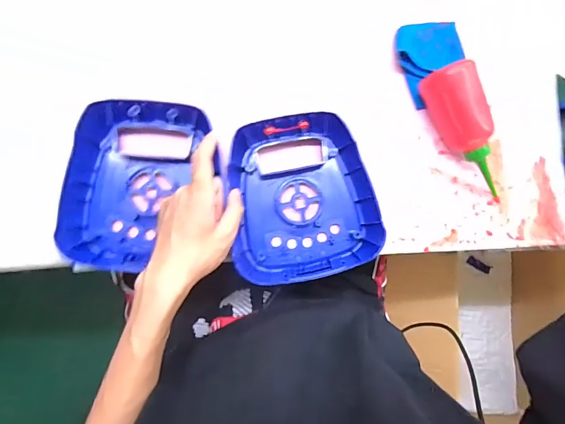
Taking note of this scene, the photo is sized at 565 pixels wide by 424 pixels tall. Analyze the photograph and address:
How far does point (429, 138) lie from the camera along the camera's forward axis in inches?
18.29

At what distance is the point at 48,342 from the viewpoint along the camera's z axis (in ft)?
5.616

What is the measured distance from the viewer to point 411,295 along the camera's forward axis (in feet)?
3.017

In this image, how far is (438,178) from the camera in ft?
1.521

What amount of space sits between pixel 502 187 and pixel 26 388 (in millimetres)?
1925

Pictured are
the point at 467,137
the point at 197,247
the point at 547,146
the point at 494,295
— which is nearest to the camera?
the point at 197,247

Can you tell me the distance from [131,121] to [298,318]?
289 mm

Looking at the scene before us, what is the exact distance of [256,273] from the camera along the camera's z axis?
1.350ft

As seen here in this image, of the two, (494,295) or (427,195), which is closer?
(427,195)

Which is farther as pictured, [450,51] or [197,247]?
[450,51]

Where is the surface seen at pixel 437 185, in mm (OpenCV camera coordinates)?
(197, -33, 463)

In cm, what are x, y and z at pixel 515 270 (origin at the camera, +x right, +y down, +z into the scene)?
(76.2, 18.9, 119.4)

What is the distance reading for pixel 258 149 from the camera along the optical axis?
42.2 centimetres

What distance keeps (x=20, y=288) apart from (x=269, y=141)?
5.060 ft

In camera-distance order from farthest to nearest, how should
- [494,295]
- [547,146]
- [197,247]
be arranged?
[494,295] → [547,146] → [197,247]

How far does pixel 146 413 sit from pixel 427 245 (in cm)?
34.5

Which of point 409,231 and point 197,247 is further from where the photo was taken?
point 409,231

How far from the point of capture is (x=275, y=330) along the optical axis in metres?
0.421

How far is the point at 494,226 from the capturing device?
0.461 metres

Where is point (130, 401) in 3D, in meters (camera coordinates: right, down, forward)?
(-0.133, 0.167, 0.342)

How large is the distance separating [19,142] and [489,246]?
984 mm

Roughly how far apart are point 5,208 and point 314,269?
818 millimetres

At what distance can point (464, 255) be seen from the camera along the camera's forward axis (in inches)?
45.62
